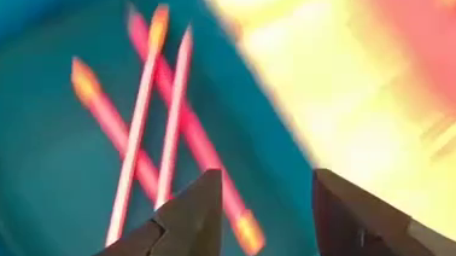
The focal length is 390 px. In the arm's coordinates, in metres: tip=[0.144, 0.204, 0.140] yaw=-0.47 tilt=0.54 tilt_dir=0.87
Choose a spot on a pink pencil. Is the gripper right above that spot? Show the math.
Pink pencil: pixel (244, 225)
Going straight down, the gripper lands at: (222, 189)
Error right in the image ≈ 0.014 m
Error up in the image ≈ -0.023 m
Image right, in the arm's axes = (cos(yaw), sin(yaw)) = (cos(-0.47), sin(-0.47)) = (0.892, -0.453)
Image up, in the arm's axes = (-sin(yaw), cos(yaw)) = (0.453, 0.892)
Move = error right × image right + error up × image up = 0.014 × (0.892, -0.453) + (-0.023) × (0.453, 0.892) = (0.002, -0.027) m
Target = tip + move = (0.144, 0.204) + (0.002, -0.027) = (0.146, 0.177) m
Distance to move = √(0.002² + (-0.027)²) = 0.027 m
Lined up (within 0.02 m)? 0.027 ≥ 0.02, so no
